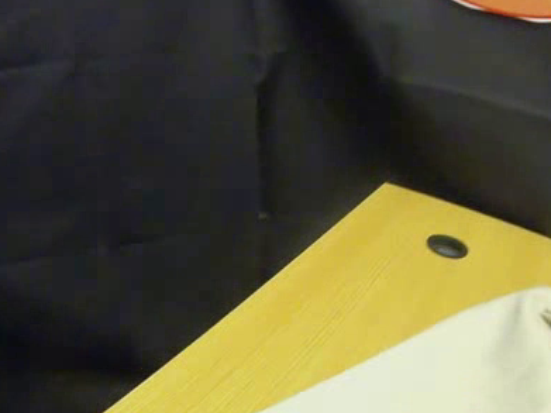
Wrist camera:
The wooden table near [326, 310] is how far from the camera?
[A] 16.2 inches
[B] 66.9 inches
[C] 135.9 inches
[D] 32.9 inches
[A]
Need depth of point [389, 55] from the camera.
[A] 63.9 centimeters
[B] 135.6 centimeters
[A]
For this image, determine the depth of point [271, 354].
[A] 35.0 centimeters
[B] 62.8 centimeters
[A]
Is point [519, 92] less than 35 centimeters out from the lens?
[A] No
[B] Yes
[A]
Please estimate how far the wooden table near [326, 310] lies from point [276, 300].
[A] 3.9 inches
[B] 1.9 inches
[B]
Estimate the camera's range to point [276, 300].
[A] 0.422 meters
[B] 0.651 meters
[A]
